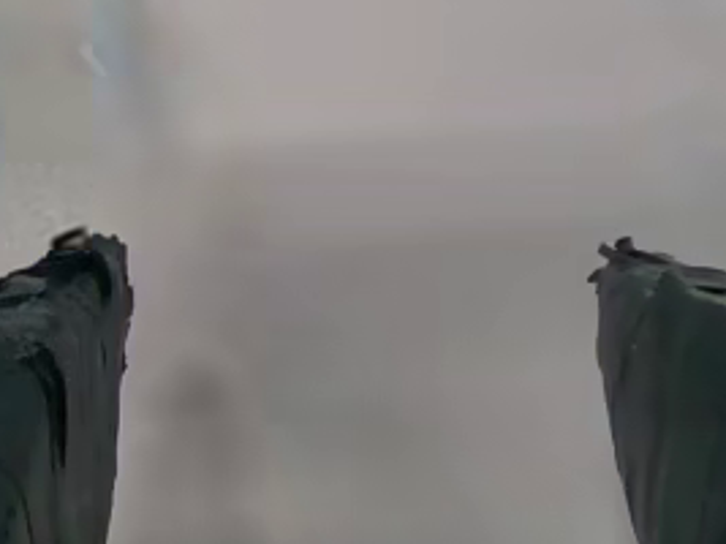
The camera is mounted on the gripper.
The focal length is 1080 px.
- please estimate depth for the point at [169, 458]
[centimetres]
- 11.3 cm.
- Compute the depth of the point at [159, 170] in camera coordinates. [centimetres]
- 12.7 cm.
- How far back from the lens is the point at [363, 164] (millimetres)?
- 128 mm.
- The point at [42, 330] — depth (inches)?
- 3.0 in.
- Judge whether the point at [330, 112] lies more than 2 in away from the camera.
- Yes.
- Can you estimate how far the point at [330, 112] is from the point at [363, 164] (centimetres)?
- 0.8 cm.
